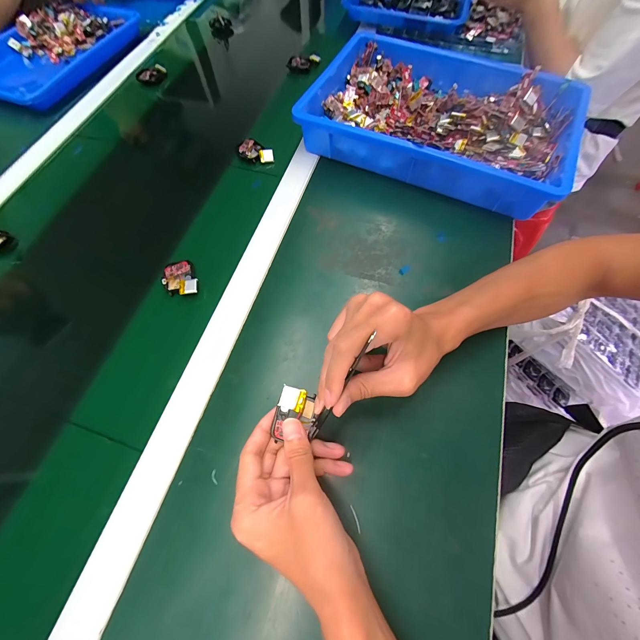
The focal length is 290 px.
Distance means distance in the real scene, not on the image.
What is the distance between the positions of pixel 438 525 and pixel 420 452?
0.198 feet

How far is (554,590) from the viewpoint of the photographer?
0.29 m

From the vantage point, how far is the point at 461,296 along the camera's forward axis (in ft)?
0.99

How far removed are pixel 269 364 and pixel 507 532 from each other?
0.36 meters

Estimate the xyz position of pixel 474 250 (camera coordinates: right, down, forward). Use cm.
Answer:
(20.6, -9.3, 38.3)

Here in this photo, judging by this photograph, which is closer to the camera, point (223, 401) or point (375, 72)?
point (223, 401)

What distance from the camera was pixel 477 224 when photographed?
1.305 feet

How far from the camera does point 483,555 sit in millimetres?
250

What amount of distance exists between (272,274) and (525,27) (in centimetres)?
72.6

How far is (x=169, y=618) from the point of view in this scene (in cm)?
23.8

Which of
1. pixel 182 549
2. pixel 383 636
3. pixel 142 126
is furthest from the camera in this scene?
pixel 142 126

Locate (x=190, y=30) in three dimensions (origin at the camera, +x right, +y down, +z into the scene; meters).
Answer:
(-0.741, -1.659, 1.647)

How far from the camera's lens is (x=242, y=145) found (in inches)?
18.09

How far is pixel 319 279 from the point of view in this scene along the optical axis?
365mm

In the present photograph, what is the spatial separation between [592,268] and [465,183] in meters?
0.17

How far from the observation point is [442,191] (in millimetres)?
410

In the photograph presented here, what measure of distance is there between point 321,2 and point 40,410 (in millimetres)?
1928

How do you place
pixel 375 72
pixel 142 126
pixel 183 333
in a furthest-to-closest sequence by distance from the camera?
1. pixel 142 126
2. pixel 183 333
3. pixel 375 72

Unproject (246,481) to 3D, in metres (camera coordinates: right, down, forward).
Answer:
(-0.057, 0.126, 0.225)

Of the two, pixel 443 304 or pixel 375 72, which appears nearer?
pixel 443 304

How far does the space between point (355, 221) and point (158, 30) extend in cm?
68.6

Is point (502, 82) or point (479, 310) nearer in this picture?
point (479, 310)

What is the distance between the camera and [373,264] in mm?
374
